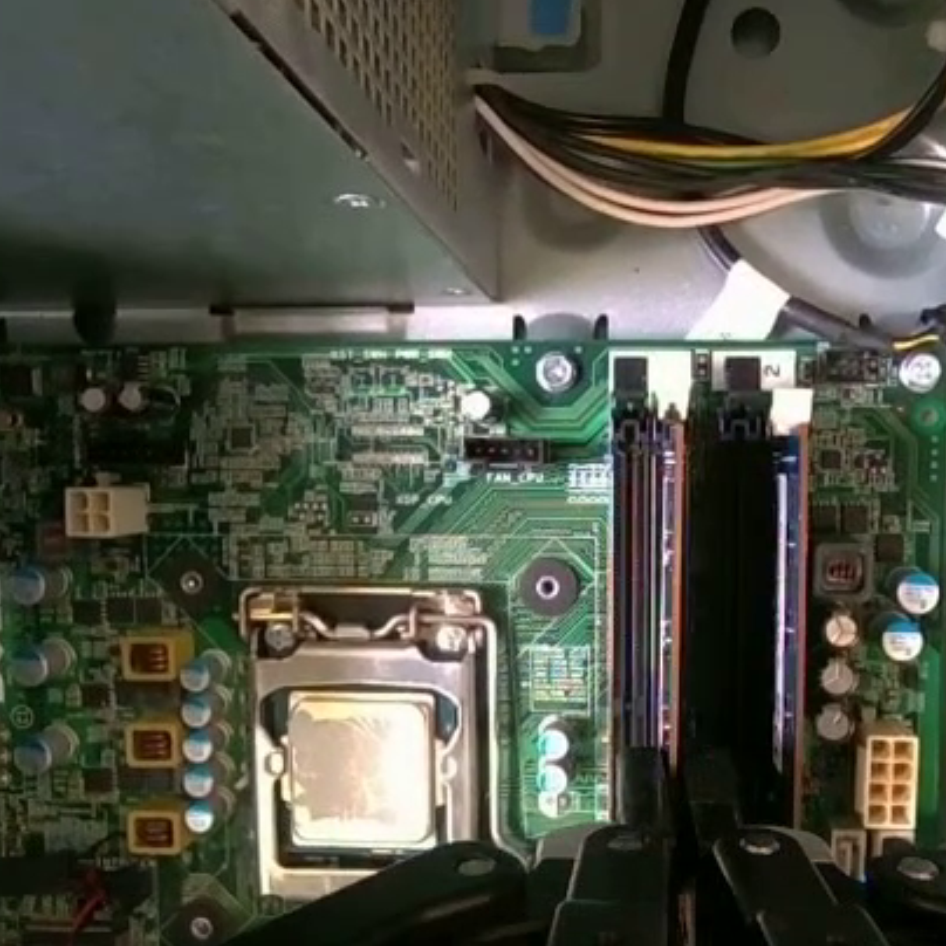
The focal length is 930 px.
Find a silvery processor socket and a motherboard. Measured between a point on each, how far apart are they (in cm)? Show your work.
Silvery processor socket: pixel (375, 677), depth ≈ 18.8 cm
Motherboard: pixel (235, 626), depth ≈ 19.2 cm
Gap across the image ≈ 3.2 cm
Depth gap = 19.2 - 18.8 = 0.4 cm
Distance = sqrt(gap across the image^2 + depth gap^2) = sqrt(3.2^2 + 0.4^2) = 3.2 cm
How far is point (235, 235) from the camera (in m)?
0.138
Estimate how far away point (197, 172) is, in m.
0.108
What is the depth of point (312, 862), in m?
0.192
